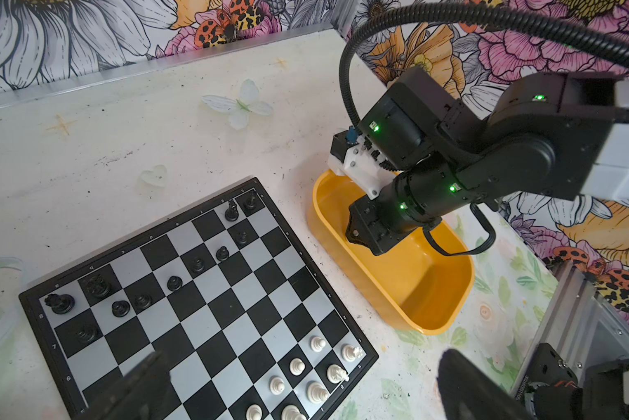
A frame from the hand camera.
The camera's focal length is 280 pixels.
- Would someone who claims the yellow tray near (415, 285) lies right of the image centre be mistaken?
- No.
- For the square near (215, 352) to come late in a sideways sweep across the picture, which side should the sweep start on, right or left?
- Right.
